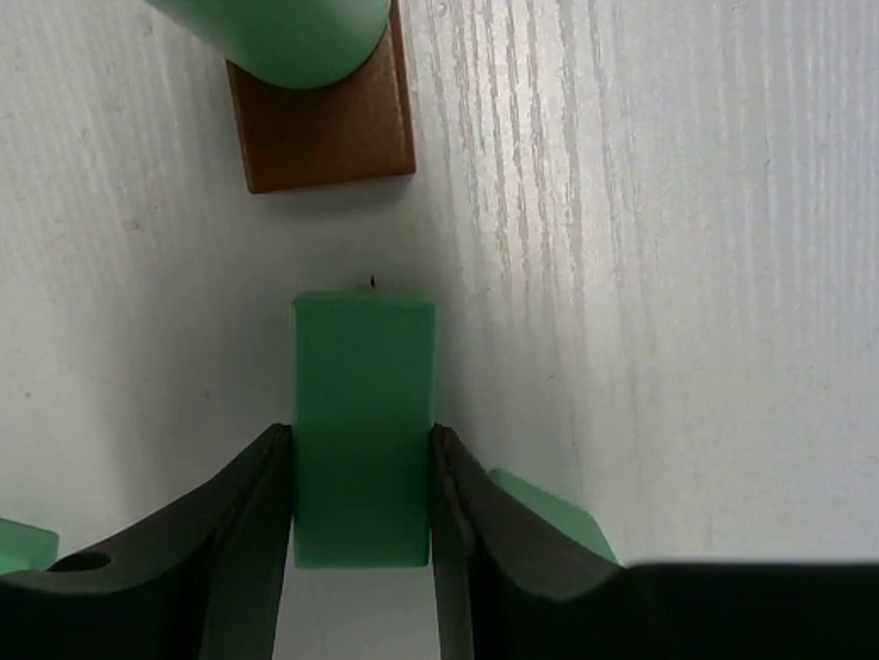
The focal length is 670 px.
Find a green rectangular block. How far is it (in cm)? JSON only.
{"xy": [362, 346], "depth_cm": 13.3}
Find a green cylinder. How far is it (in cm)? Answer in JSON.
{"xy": [298, 17], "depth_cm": 6.8}
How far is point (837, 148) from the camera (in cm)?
13.8
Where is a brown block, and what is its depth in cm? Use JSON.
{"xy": [340, 133], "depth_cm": 11.2}
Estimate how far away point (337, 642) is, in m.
0.17
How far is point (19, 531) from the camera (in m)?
0.16
